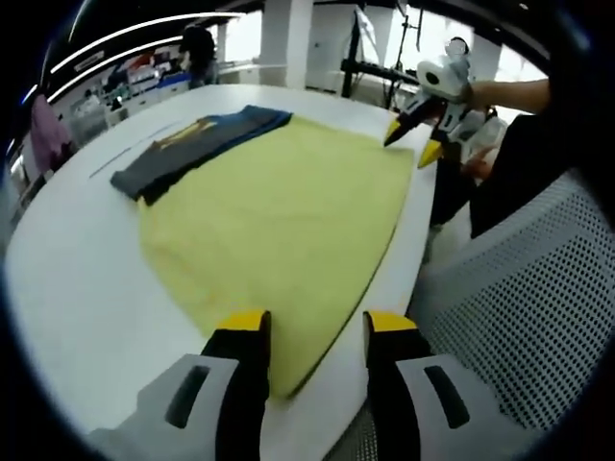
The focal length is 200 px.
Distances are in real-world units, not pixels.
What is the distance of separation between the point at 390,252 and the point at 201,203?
0.184m

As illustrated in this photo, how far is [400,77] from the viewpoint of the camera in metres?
0.534

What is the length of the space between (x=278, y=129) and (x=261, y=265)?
0.897 feet

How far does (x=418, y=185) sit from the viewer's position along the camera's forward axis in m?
0.242

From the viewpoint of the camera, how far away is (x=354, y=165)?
253 millimetres

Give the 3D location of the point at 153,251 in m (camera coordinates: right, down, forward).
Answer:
(-0.138, 0.022, 0.131)

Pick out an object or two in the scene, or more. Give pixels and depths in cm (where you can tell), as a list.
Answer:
- white tabletop (77, 288)
- yellow garment (279, 216): 17.7 cm
- folded dark garment (192, 143): 27.3 cm

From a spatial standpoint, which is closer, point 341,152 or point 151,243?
point 151,243

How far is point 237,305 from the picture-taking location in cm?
11.6

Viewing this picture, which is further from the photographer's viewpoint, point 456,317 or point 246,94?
point 246,94

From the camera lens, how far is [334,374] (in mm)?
93

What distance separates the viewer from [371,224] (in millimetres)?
179

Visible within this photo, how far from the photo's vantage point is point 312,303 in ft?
0.405

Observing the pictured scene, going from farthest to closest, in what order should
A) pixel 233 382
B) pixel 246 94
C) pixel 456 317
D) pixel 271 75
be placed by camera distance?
pixel 271 75 → pixel 246 94 → pixel 456 317 → pixel 233 382

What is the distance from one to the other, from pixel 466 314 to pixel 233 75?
3167 millimetres

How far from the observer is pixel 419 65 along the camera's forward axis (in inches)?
7.90

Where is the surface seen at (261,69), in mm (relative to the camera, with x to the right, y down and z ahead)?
(-875, -2516, 2489)

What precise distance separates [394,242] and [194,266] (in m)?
0.164
